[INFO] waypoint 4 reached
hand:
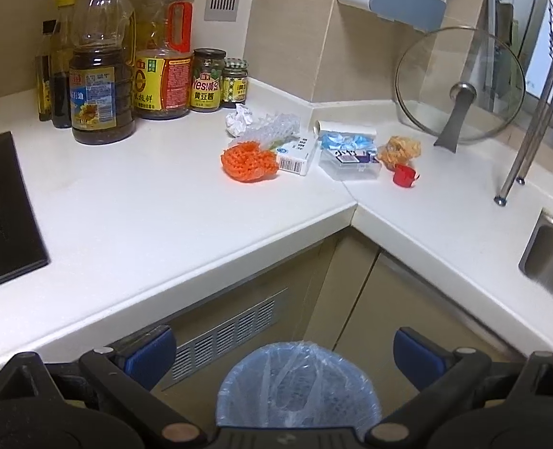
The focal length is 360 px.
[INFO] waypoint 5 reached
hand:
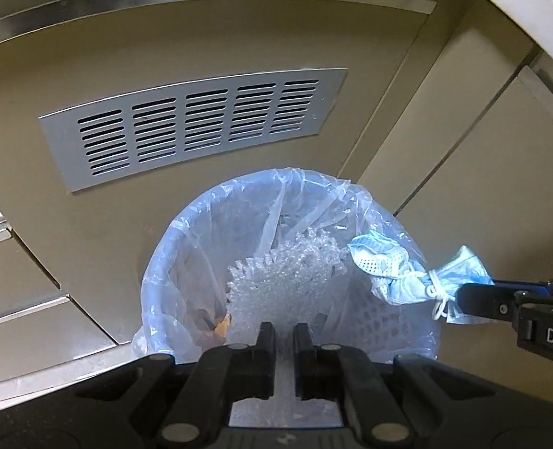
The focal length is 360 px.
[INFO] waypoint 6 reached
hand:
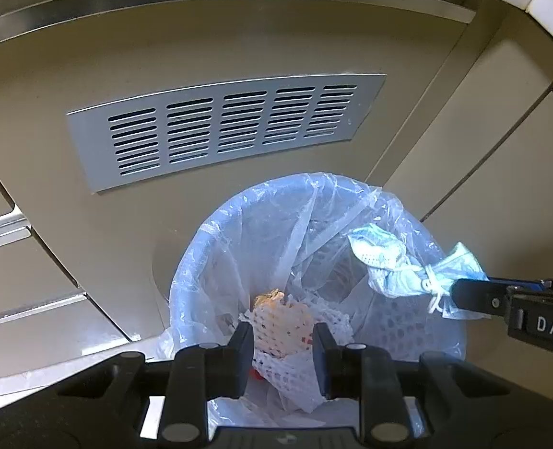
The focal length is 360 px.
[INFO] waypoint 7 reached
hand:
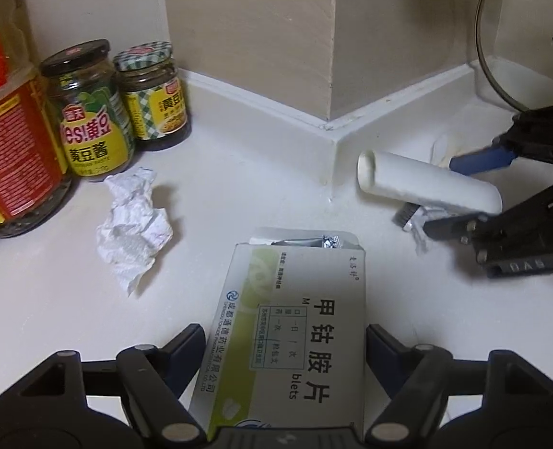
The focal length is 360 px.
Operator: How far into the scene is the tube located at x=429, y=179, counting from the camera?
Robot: Its depth is about 23.6 cm.
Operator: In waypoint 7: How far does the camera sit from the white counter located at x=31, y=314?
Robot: About 20.4 cm from the camera.
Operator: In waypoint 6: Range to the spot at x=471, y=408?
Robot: 5.9 cm, roughly.
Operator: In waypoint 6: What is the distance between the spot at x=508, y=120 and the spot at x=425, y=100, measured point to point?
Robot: roughly 8.3 cm
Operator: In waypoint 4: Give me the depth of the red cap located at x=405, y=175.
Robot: That's 55.3 cm.
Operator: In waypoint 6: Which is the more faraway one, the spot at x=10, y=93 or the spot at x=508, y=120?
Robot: the spot at x=508, y=120
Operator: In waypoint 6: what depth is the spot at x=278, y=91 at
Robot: Roughly 23.4 cm.
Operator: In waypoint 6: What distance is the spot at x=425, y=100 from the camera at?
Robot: That's 30.6 cm.
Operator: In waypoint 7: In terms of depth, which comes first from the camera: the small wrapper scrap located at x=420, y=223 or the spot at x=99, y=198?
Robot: It's the small wrapper scrap located at x=420, y=223.
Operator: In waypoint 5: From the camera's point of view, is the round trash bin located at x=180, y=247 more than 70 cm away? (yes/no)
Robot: no
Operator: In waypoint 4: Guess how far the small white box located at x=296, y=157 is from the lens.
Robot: It's roughly 51.8 cm from the lens.
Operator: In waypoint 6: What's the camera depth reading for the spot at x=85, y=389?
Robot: Approximately 7.4 cm.
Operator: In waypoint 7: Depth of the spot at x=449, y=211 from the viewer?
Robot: Estimated at 23.3 cm.
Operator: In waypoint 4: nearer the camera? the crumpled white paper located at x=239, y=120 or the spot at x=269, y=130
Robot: the spot at x=269, y=130
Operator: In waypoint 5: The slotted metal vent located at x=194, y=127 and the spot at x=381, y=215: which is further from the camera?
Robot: The more distant is the spot at x=381, y=215.
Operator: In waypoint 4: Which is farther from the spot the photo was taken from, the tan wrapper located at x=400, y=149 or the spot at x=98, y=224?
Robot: The tan wrapper located at x=400, y=149 lies farther out.
